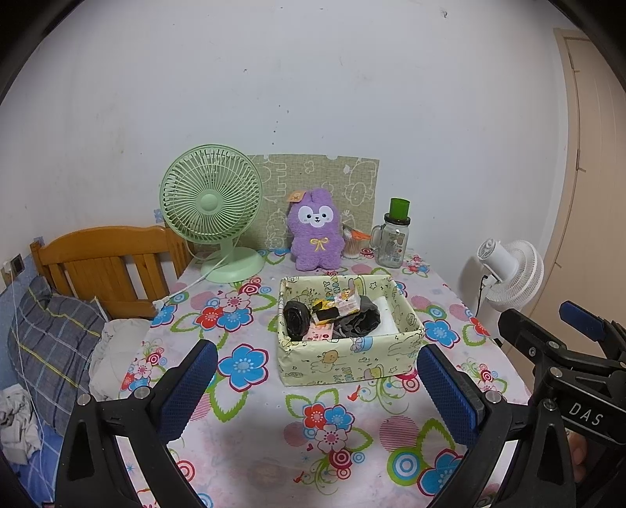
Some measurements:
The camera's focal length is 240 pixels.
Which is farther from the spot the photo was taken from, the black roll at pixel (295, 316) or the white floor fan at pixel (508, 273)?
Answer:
white floor fan
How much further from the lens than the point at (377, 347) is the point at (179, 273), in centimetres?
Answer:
39
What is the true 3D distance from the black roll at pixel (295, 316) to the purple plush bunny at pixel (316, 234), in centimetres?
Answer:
31
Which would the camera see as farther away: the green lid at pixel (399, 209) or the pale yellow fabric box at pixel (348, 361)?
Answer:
green lid
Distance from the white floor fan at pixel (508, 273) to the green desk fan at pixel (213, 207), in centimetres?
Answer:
91
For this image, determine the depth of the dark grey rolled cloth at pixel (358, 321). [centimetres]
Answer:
37
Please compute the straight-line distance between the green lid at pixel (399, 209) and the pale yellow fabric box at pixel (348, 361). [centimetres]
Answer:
43
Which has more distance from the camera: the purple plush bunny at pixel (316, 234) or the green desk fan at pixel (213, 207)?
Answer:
purple plush bunny
